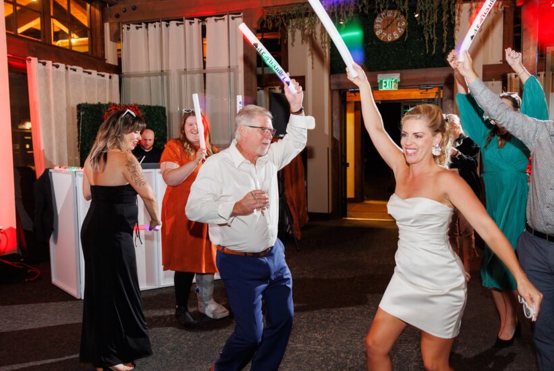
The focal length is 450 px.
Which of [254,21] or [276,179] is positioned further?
[254,21]

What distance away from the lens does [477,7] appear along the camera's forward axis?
6073 millimetres

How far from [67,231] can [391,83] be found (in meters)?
5.27

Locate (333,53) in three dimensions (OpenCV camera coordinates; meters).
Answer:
(0.97, -2.28, 7.64)

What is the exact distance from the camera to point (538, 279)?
2.10 meters

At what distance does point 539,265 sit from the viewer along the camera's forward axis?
2.09m

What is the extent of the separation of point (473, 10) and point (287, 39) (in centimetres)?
307

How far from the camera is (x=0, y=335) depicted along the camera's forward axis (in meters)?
3.34

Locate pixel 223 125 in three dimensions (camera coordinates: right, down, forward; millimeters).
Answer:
(-893, -1012, 7504)

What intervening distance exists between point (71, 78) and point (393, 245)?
5396mm

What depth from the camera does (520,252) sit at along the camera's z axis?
2.22 meters

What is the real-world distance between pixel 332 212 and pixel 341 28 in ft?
10.4

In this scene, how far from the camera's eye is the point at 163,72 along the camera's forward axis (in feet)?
26.2

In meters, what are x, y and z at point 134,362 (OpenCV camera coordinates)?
(-0.88, 1.10, 2.85)

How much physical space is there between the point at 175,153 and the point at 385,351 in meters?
2.21

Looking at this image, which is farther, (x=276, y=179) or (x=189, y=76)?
(x=189, y=76)

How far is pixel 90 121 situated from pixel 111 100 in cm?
160

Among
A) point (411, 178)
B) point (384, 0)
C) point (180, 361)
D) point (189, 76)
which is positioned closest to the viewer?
point (411, 178)

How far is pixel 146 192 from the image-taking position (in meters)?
2.68

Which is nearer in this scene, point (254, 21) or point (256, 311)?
point (256, 311)

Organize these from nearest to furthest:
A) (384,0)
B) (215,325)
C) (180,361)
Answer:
(180,361)
(215,325)
(384,0)

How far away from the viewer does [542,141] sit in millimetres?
2074

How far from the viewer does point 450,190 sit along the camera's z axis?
1715mm
